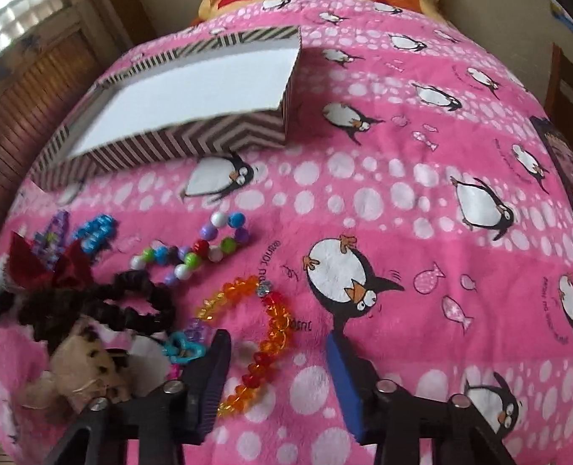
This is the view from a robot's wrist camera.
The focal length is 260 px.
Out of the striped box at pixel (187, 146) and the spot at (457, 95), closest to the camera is the striped box at pixel (187, 146).
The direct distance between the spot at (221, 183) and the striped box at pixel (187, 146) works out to four centimetres.
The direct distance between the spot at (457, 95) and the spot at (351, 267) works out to twenty-four centimetres.
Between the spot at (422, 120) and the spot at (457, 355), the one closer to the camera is the spot at (457, 355).
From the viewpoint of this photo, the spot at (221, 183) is seventeen centimetres away.
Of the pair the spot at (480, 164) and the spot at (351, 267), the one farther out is the spot at (480, 164).
